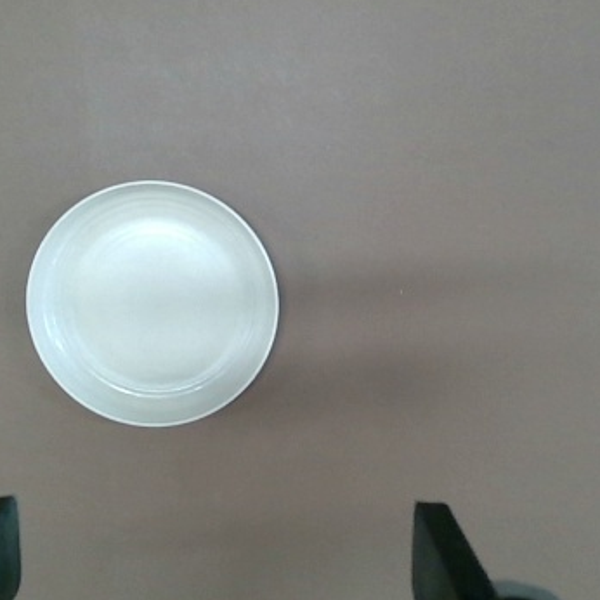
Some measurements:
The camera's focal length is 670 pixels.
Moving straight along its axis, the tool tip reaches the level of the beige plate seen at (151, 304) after 38.9 centimeters.
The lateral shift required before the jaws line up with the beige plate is 7.9 centimeters to the left.
